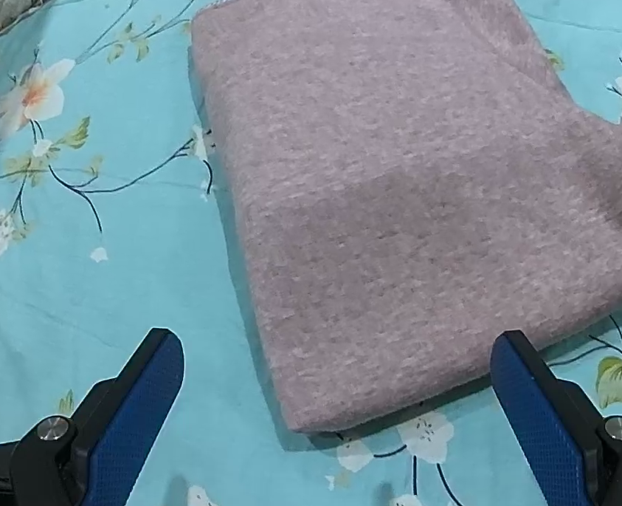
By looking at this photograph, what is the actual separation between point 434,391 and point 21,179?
0.333m

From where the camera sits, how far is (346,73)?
251 mm

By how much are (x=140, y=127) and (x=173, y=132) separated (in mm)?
28

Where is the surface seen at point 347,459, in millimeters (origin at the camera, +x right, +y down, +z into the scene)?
(17, 102, 208)

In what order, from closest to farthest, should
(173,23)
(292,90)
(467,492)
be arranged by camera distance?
(467,492)
(292,90)
(173,23)

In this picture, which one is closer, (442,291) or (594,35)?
(442,291)

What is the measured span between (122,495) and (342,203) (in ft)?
0.524

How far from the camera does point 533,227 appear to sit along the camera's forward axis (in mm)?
199

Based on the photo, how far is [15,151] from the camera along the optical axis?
1.070ft

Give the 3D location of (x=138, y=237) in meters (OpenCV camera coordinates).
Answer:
(-0.112, -0.009, 0.282)

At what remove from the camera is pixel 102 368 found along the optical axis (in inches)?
9.48

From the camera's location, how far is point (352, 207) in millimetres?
210

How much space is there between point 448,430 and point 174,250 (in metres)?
0.190

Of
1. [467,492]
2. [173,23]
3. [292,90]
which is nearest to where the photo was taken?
[467,492]

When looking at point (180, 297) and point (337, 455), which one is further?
point (180, 297)

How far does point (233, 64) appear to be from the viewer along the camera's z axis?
26.5 centimetres

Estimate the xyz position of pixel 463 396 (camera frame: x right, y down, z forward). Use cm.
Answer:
(7.7, 7.5, 21.7)

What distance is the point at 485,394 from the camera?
8.57 inches

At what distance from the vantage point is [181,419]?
224mm

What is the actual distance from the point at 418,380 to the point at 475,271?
5.5 cm

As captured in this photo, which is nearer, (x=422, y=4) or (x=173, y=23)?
(x=422, y=4)

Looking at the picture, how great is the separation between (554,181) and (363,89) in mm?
117

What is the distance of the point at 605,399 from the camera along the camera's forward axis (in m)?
0.206
